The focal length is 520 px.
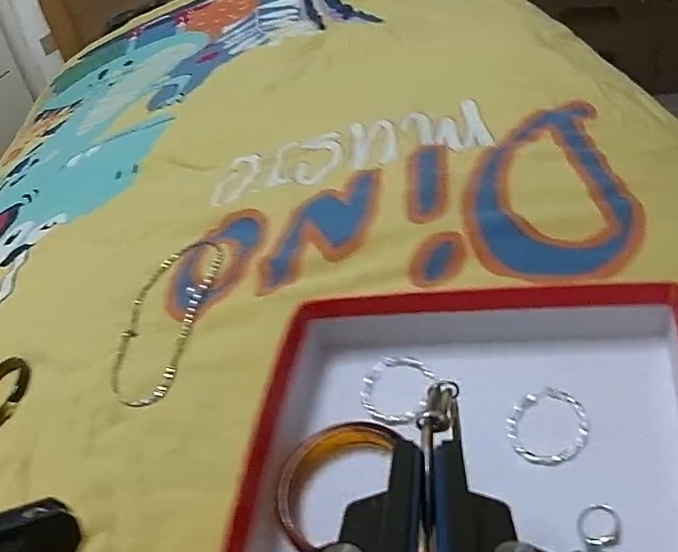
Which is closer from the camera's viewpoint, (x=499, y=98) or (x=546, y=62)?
(x=499, y=98)

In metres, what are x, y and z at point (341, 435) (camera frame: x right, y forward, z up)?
(0.000, 0.256, -0.081)

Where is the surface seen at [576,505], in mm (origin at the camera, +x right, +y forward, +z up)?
(102, 192, -101)

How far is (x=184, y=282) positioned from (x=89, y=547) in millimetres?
220

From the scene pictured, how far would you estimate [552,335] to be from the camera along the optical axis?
9.92 inches

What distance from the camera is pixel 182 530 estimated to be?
9.66 inches

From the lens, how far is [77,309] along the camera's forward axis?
1.439 feet

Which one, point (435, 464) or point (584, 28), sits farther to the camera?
point (584, 28)

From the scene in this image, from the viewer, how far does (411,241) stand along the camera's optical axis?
34.5cm

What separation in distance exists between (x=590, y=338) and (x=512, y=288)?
0.170 ft

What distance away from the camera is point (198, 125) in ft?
2.292

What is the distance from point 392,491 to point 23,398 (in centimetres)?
41.0

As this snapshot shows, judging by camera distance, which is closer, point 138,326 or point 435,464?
point 435,464

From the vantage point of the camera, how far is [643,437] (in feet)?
0.660

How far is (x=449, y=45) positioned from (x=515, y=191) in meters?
0.402

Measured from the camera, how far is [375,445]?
0.251 metres

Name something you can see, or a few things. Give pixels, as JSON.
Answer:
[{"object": "dark bangle", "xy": [3, 396]}, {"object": "amber bangle", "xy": [301, 468]}, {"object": "gold chain", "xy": [167, 333]}]

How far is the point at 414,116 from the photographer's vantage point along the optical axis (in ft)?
1.677
